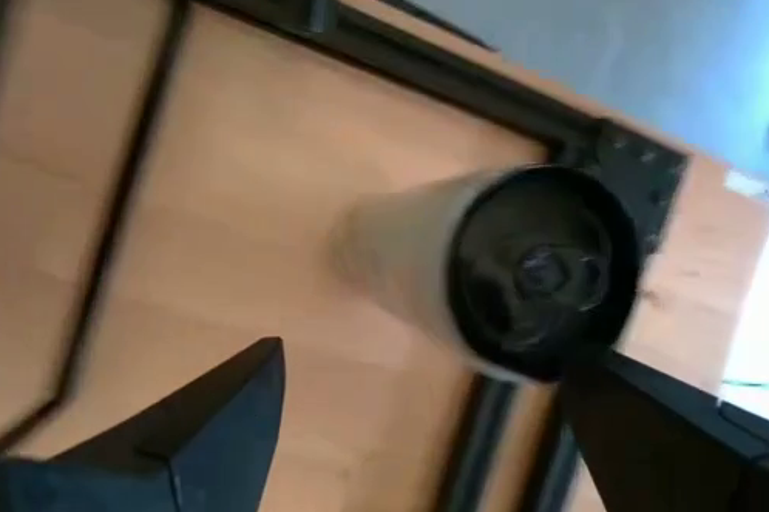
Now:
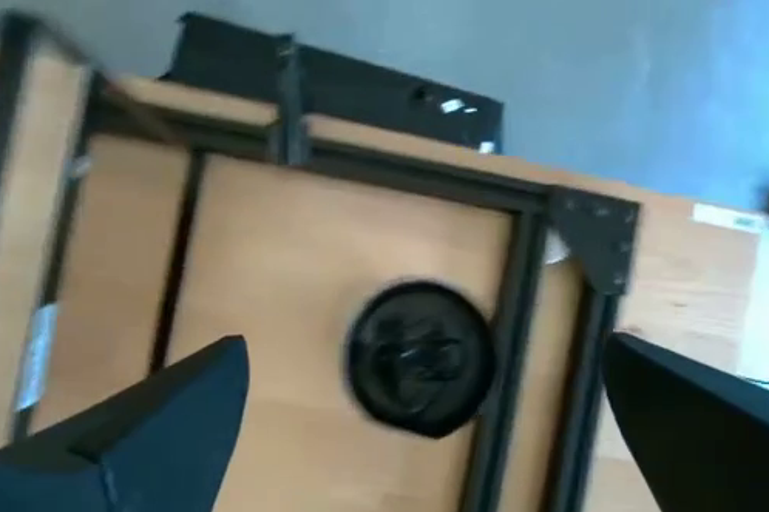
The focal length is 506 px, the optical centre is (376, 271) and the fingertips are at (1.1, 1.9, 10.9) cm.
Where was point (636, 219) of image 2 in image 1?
[680, 172]
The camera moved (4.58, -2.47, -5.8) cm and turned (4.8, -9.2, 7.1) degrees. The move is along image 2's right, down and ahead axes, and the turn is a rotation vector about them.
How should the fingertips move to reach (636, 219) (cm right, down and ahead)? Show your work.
Same point in image 1: (680, 172)
Lens distortion: small
Without the rotation = (680, 172) rotated by (-4.8, 9.2, -7.1) degrees = (782, 161)
Disparity in x = 782 − 636 = 146 px
Pixels from centre = 782 − 376 = 406 px
Depth = (focal length × move right − pixels from centre × move ahead) ÷ disparity = (506 × 4.58 − 406 × (-5.8)) ÷ 146 = (2317.48 − (-2354.8)) ÷ 146 = 4672.28 ÷ 146 = 32.0 cm
Right of the camera ≈ 16.6 cm
Down from the camera ≈ -3.3 cm
From the fingertips = (right, down, depth) − fingertips = (16.6, -3.3, 32.0) − (1.1, 1.9, 10.9) = (15.5, -5.2, 21.1) cm
If I closed now, would that point be between the fingertips? no
